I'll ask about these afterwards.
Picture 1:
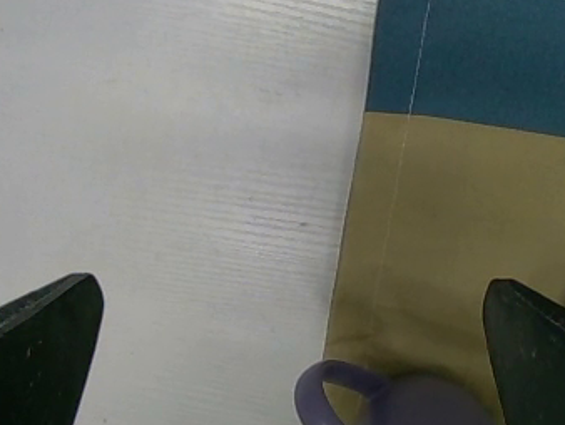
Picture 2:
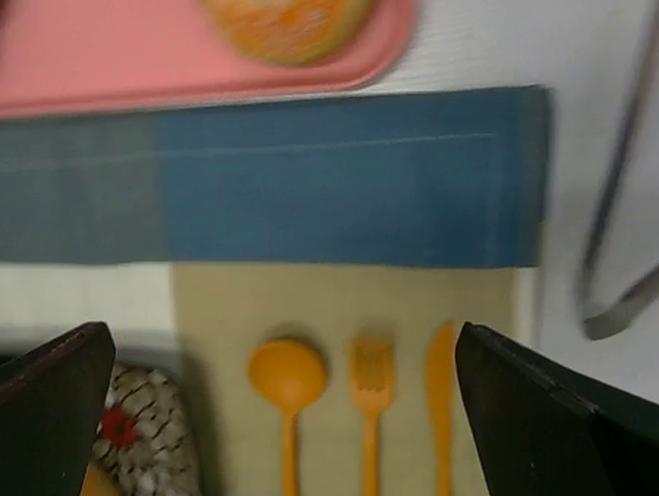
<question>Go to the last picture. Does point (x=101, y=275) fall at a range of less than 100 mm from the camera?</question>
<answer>Nope.</answer>
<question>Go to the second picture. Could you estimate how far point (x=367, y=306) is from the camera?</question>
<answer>Approximately 291 mm.</answer>
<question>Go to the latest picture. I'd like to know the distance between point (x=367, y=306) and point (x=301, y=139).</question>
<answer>Approximately 88 mm.</answer>
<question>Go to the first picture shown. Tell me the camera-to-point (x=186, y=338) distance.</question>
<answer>Approximately 337 mm.</answer>
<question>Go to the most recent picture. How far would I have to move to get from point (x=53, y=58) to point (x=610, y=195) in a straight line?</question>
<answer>Approximately 278 mm.</answer>
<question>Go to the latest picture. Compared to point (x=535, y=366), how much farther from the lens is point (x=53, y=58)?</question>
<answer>Approximately 177 mm.</answer>
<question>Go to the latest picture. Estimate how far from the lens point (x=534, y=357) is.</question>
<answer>Approximately 117 mm.</answer>
